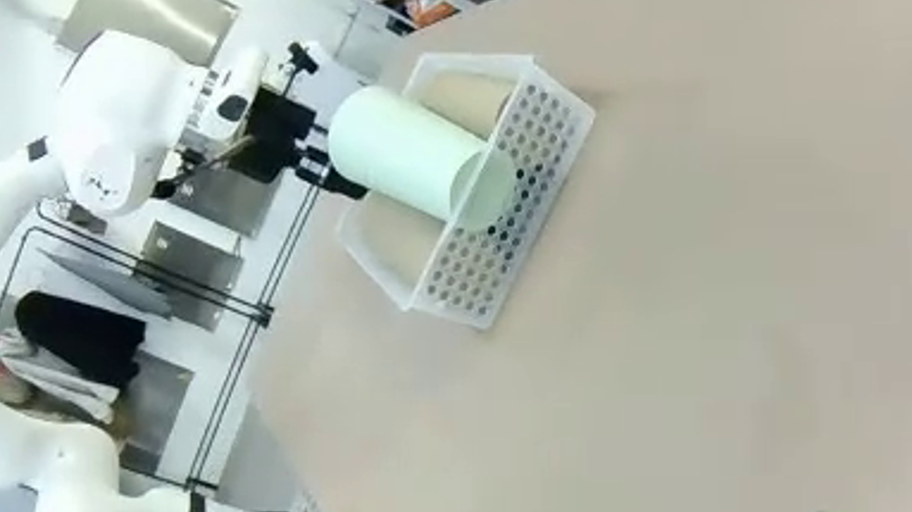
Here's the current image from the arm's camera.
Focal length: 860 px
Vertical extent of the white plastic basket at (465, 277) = 7 centimetres
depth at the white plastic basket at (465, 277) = 64 centimetres
